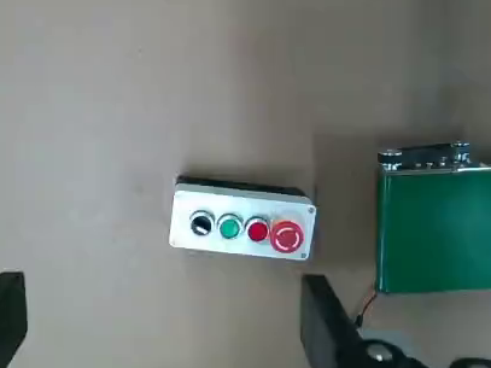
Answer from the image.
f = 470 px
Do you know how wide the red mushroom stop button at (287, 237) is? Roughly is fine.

4 centimetres

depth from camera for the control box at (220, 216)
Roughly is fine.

56 centimetres

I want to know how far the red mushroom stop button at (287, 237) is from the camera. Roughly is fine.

54 centimetres

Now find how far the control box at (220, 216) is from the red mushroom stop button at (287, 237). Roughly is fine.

8 centimetres

